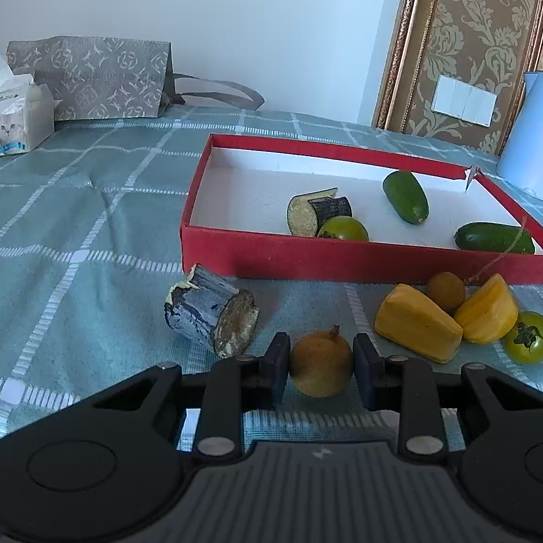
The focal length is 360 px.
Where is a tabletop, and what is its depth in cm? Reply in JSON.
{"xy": [64, 283], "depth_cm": 17.0}
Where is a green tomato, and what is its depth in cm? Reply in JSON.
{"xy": [342, 229], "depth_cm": 22.0}
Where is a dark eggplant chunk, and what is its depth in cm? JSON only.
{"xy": [211, 313], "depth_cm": 14.3}
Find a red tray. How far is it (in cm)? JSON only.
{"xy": [372, 261], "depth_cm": 21.8}
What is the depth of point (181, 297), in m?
0.147
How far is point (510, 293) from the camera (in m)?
0.188
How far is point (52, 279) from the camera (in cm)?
16.9
